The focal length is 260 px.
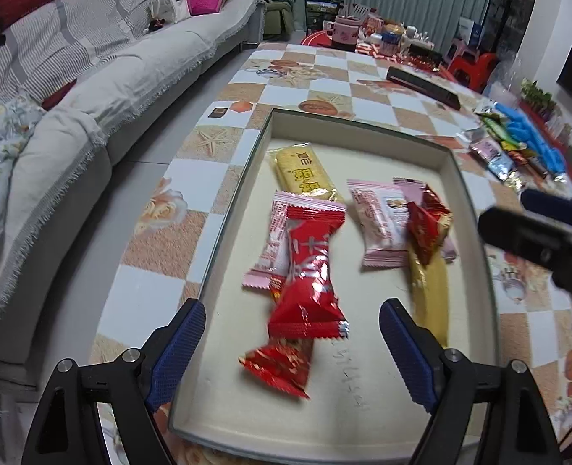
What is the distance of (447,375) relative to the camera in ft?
0.20

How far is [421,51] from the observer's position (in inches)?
30.35

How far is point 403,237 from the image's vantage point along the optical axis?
18.1 centimetres

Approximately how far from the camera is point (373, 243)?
188 mm

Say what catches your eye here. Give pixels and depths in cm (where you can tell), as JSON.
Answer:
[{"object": "shallow cream tray", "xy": [470, 216], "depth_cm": 19.2}, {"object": "grey sofa", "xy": [88, 86]}, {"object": "long red snack packet", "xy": [309, 271], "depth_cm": 13.4}]

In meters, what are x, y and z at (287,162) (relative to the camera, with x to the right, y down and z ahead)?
(0.001, -0.063, 0.229)

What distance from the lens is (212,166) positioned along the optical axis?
244 mm

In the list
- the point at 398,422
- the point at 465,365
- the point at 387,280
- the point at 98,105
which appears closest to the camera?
the point at 465,365

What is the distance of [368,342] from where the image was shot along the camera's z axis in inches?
6.19

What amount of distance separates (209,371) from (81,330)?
0.78 meters

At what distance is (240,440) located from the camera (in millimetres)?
115

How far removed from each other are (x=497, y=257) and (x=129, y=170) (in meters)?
1.23

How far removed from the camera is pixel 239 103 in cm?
31.3

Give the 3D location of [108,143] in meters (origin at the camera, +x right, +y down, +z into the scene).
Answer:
(-0.617, -0.307, 0.700)

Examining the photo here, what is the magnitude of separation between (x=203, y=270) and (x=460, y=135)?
39.8 centimetres

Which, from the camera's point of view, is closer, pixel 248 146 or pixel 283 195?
pixel 283 195

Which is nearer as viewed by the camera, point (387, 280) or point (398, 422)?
point (398, 422)

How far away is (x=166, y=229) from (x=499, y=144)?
0.53m
